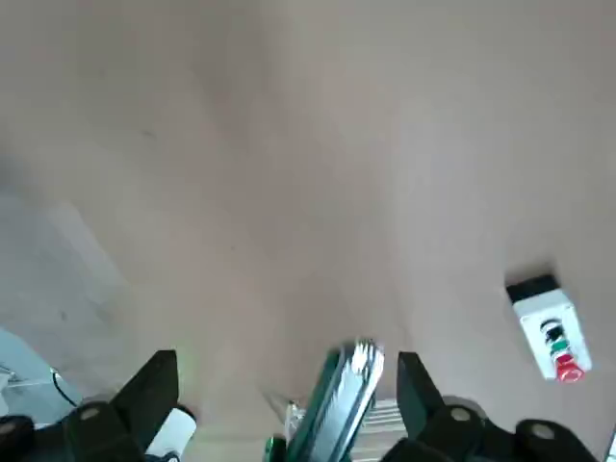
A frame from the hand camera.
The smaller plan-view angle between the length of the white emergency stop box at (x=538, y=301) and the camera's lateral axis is 59 degrees.
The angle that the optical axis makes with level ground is 57 degrees.
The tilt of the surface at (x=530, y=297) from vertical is 4 degrees.
